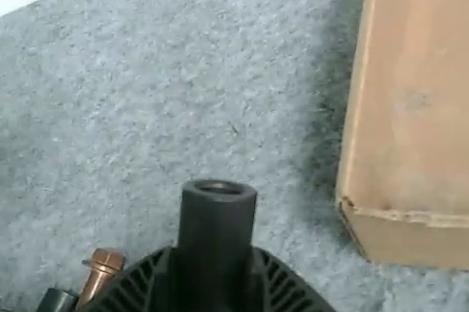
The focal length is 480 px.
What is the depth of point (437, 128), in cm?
19.8
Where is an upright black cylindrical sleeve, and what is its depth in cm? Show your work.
Pixel: (217, 236)
Opposite edges: (179, 253), (248, 259)
Span in pixels = √((248 - 179)² + (259 - 253)²) = 69 px
True span ≈ 1.8 cm
Depth = focal length · true span / span in pixels = 480 · 1.8 / 69 = 12.5 cm
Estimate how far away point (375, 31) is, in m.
0.180
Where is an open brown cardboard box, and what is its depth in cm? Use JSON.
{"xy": [455, 129], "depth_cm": 19.4}
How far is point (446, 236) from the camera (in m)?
0.140
